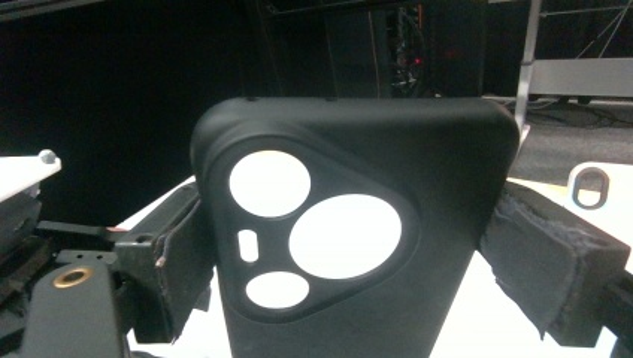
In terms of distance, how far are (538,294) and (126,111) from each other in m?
1.238

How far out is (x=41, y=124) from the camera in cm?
90.0

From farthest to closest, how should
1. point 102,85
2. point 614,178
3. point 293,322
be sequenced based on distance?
1. point 102,85
2. point 614,178
3. point 293,322

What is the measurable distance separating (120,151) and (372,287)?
120.9cm

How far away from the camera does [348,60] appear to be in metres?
1.492

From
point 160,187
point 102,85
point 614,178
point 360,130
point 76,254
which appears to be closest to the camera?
point 360,130

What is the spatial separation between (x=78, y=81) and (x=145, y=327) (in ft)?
3.757

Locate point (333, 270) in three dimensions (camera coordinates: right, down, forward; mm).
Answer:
(5, 24, 85)

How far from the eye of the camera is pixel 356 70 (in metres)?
1.508

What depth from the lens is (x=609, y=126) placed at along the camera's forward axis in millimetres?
1560

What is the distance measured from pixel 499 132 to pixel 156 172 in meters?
1.299

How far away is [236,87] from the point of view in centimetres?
145.7

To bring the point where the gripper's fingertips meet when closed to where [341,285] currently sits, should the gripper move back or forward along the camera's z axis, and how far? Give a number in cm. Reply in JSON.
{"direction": "back", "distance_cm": 2.5}

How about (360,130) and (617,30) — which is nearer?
(360,130)

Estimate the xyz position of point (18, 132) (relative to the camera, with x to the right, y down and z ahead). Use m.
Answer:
(-0.798, -0.124, 0.866)

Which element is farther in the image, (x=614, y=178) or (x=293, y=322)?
(x=614, y=178)

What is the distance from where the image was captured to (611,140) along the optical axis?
146.4 cm

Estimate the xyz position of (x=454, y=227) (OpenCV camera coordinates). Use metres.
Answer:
(0.036, 0.013, 0.083)

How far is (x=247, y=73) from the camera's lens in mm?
1484

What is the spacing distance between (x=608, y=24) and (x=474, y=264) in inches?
63.68

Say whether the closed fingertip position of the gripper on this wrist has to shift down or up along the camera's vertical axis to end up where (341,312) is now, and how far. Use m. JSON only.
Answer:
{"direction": "down", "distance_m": 0.032}

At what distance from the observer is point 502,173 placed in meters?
0.078

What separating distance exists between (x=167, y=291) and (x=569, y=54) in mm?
1899

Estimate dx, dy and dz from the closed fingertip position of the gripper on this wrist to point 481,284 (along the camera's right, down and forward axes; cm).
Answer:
(15.3, 9.8, 20.3)

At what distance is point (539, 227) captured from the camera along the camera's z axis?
2.78 inches

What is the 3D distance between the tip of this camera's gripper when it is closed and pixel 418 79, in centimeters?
200.2

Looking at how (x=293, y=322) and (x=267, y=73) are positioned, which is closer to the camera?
(x=293, y=322)
